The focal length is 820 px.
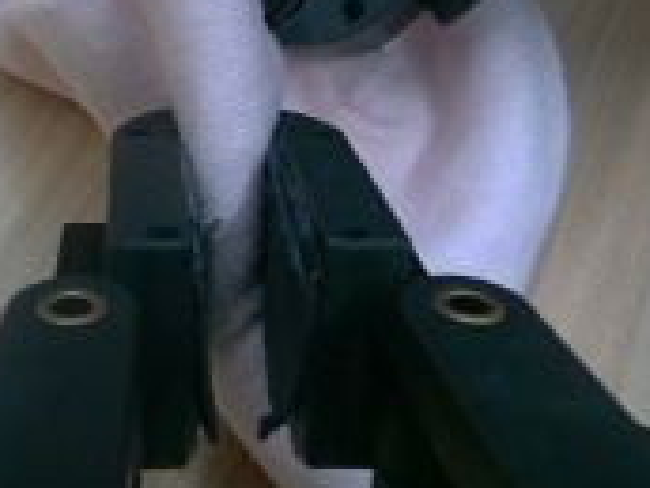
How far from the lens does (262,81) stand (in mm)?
93

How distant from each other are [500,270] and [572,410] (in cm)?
6.2

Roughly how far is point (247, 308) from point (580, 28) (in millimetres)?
107

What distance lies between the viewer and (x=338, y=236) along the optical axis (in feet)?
0.25

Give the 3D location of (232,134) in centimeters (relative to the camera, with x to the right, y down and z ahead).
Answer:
(-1.0, -1.2, 9.1)

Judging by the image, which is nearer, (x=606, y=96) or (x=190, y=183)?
(x=190, y=183)

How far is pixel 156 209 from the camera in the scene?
3.04 inches

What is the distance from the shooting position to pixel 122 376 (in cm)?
6.1

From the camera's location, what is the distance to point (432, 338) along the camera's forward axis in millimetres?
70

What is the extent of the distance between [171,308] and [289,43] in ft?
0.13

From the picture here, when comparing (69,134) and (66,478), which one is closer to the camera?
(66,478)

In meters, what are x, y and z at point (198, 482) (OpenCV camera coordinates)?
(-0.017, 0.032, 0.111)

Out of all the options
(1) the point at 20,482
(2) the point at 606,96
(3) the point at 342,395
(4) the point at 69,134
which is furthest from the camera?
(2) the point at 606,96

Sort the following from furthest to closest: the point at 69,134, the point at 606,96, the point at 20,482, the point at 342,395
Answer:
the point at 606,96 > the point at 69,134 > the point at 342,395 > the point at 20,482

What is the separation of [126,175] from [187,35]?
0.02 metres

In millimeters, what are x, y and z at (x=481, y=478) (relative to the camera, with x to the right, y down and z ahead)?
(10, 16, 60)

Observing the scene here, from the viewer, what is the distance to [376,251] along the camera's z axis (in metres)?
0.08

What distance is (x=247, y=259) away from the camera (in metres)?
0.09

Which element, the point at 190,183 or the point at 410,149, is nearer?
the point at 190,183

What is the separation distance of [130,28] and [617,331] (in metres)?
0.09

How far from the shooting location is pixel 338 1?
0.332 feet

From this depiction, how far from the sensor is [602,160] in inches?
6.21
